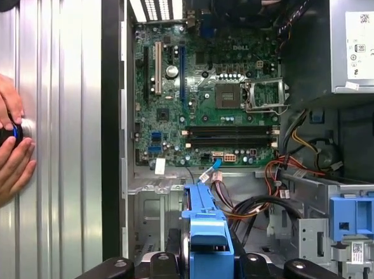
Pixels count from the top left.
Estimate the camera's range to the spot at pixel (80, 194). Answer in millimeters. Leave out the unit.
441
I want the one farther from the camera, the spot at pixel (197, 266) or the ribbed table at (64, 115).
ribbed table at (64, 115)
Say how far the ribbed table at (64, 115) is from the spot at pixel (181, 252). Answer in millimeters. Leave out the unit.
399
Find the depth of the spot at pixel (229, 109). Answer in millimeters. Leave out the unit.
432
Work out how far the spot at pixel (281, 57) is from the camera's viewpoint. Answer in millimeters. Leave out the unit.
433
